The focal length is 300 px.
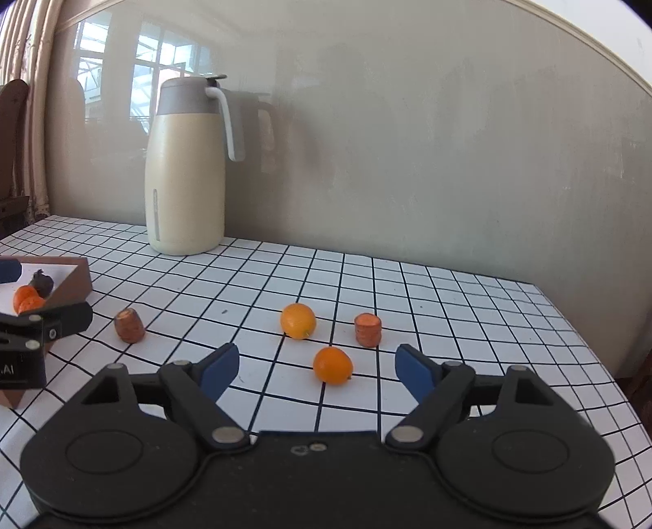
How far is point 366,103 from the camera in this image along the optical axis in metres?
0.430

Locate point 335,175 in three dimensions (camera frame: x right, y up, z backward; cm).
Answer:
(3.0, 16.8, -48.8)

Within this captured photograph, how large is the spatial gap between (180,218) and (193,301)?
145mm

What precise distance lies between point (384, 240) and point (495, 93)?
0.338 metres

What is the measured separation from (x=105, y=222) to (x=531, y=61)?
35.78 inches

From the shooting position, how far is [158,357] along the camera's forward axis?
0.243 m

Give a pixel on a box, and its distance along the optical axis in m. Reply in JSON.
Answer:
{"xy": [77, 276], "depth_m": 0.274}

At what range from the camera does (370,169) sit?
1.558 feet

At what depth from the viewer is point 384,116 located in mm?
435

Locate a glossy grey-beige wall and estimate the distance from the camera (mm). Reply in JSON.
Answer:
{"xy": [408, 143], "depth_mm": 447}

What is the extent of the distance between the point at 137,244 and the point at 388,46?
538 millimetres

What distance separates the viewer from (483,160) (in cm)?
43.5

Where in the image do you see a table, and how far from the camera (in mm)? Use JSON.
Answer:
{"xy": [448, 293], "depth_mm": 415}

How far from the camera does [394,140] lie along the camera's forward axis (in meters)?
0.449

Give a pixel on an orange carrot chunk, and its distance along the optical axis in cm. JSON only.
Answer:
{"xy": [368, 328], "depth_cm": 28.8}

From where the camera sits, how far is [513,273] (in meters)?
0.505

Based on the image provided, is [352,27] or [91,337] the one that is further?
[352,27]

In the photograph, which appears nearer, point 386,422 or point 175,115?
point 386,422

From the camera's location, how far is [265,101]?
44.8 cm

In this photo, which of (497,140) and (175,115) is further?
(497,140)

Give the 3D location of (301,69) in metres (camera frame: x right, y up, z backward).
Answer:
(-0.027, 0.343, -0.418)
